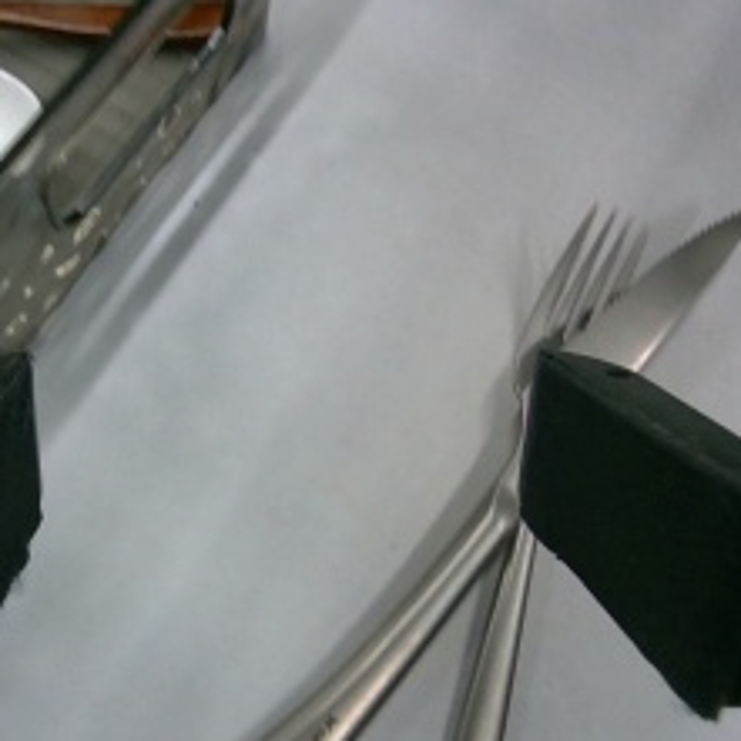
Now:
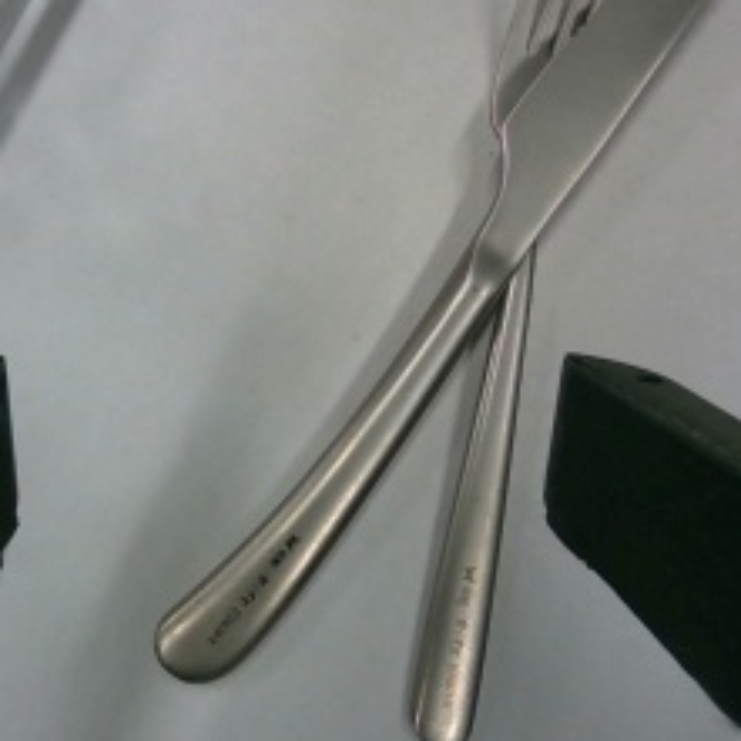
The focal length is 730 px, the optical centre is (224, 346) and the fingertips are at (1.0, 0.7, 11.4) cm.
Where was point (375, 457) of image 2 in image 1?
[404, 653]
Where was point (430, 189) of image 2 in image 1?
[462, 431]
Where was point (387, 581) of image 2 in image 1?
out of view
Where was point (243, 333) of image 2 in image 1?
[301, 532]
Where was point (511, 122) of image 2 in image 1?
[530, 388]
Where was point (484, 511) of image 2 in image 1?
[490, 714]
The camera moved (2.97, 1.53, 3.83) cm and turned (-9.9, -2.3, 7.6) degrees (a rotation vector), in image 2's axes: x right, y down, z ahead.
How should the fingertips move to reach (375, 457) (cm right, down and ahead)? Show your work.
Match in image 1: (404, 653)
Lens distortion: small
Corrected for the turn = (404, 653) rotated by (9.9, 2.3, -7.6) degrees = (455, 490)
Disparity in x = 455 - 375 = 80 px
Pixels from centre = 455 - 224 = 231 px
Depth = (focal length * move right - pixels from centre * move ahead) / disparity = (730 * 2.97 - 231 * 3.83) / 80 = (2168.1 - 884.73) / 80 = 1283.37 / 80 = 16.0 cm
Right of the camera = (x - centre x) * depth / focal length = (375 - 224) * 16.0 / 730 = 3.3 cm
Down from the camera = (y - centre y) * depth / focal length = (457 - 346) * 16.0 / 730 = 2.4 cm
Offset = (right, down, depth) - fingertips = (3.3, 2.4, 16.0) - (1.0, 0.7, 11.4) = (2.3, 1.7, 4.6) cm
Between the fingers? no
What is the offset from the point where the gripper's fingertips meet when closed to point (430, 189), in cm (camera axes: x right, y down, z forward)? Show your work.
Match in image 1: (462, 431)
Lens distortion: small
Corrected for the turn = (462, 431) rotated by (9.9, 2.3, -7.6) degrees = (495, 270)
Disparity in y = 270 - 189 = 81 px
Pixels from centre = 270 - 346 = -76 px
Depth = (focal length * move down - pixels from centre * move ahead) / disparity = (730 * 1.53 - (-76) * 3.83) / 81 = (1116.9 - (-291.08)) / 81 = 1407.98 / 81 = 17.4 cm
Right of the camera = (x - centre x) * depth / focal length = (430 - 224) * 17.4 / 730 = 4.9 cm
Down from the camera = (y - centre y) * depth / focal length = (189 - 346) * 17.4 / 730 = -3.7 cm
Offset = (right, down, depth) - fingertips = (4.9, -3.7, 17.4) - (1.0, 0.7, 11.4) = (3.9, -4.4, 6.0) cm
Between the fingers? no
